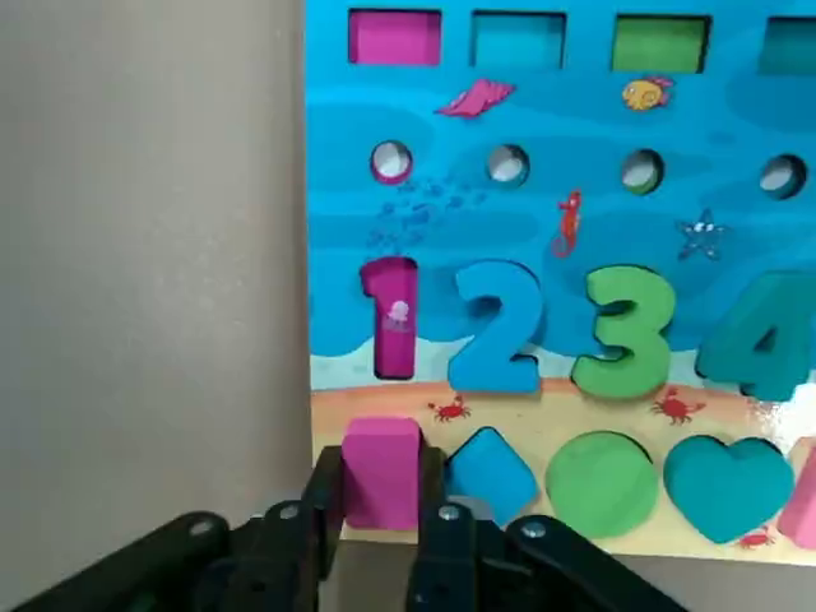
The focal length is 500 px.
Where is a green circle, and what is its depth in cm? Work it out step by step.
Location: (602, 477)
Edges: (553, 509), (650, 461)
Size in pixels = √((650 - 553)² + (509 - 461)²) = 108 px
Real size ≈ 3.4 cm
Distance from the camera = focal length × real size / size in pixels = 500 × 3.4 / 108 = 15.7 cm
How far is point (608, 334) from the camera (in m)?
0.142
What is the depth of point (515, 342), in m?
0.144
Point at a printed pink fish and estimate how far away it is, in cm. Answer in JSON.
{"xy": [486, 94], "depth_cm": 13.1}
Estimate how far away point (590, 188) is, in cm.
13.6
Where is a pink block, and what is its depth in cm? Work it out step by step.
Location: (380, 446)
Edges: (381, 418), (381, 528)
Size in pixels = 528 - 418 = 110 px
Real size ≈ 3.3 cm
Distance from the camera = focal length × real size / size in pixels = 500 × 3.3 / 110 = 15.0 cm
